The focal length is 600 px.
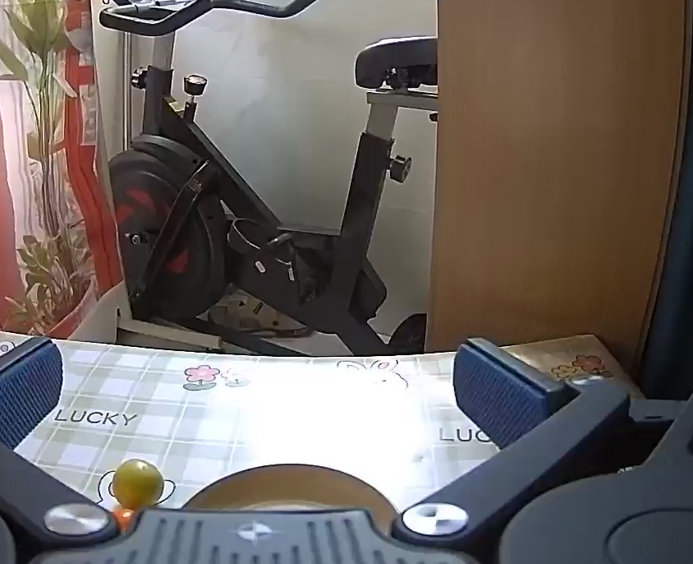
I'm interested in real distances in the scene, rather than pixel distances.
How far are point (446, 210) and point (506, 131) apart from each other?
0.14 m

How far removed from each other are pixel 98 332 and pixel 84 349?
70.4 centimetres

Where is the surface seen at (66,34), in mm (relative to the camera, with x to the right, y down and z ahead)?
(-584, -514, 1117)

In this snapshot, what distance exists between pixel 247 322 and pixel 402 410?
1038 millimetres

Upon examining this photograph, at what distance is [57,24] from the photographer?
1.07 m

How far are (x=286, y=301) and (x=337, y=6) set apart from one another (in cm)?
71.1

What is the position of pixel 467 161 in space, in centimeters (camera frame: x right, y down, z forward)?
(15.4, -14.7, 75.3)

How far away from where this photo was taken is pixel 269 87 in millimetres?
1546

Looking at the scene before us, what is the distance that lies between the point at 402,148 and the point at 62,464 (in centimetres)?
113.5

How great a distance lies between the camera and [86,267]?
1.34m

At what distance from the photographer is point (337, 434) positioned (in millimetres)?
614

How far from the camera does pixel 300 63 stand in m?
1.48

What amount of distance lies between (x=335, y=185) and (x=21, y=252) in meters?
0.82

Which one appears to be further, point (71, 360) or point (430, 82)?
point (430, 82)

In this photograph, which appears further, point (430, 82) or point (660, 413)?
point (430, 82)

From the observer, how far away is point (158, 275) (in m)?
1.55

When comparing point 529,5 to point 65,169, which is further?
point 65,169

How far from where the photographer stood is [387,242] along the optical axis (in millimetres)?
1567

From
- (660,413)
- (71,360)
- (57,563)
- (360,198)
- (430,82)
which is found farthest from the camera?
(360,198)

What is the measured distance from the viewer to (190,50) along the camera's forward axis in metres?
1.56

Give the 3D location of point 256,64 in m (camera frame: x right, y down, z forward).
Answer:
(-0.230, -0.569, 1.533)

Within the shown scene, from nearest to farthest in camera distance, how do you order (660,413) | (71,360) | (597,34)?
1. (660,413)
2. (597,34)
3. (71,360)

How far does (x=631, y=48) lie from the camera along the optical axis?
60.6 cm
